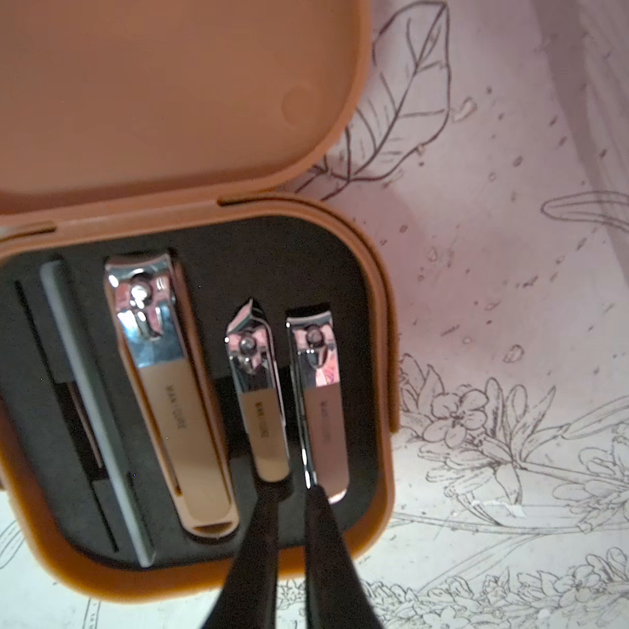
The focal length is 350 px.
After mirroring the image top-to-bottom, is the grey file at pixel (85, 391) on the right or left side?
Left.
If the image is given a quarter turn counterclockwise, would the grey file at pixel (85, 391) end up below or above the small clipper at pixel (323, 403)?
Below.
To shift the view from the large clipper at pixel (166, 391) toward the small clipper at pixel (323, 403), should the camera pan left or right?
Right.
